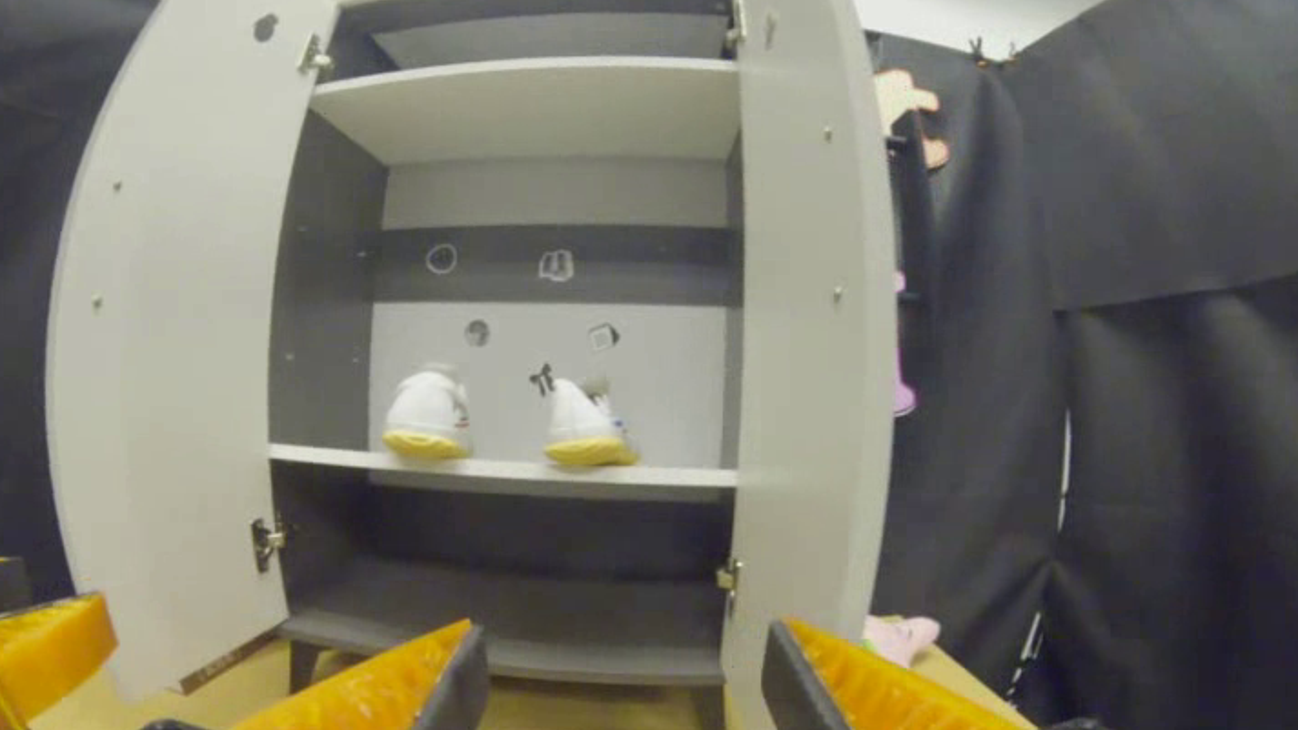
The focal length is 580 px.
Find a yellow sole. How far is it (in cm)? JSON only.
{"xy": [594, 448], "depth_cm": 48.1}
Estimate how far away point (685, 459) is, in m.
0.77
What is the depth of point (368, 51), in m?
0.59
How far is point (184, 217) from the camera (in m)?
0.36
